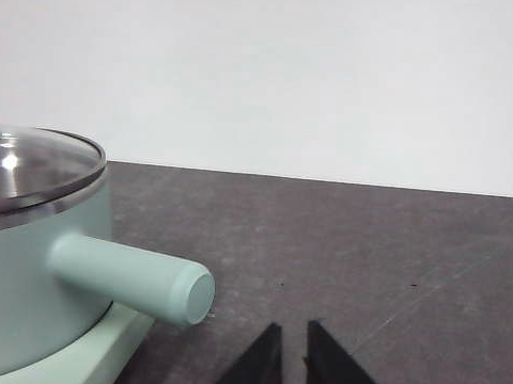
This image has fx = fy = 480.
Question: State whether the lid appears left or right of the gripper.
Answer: Left.

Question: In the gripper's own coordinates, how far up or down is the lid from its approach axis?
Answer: 3 millimeters up.

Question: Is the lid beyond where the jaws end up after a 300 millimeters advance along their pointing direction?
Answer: No.

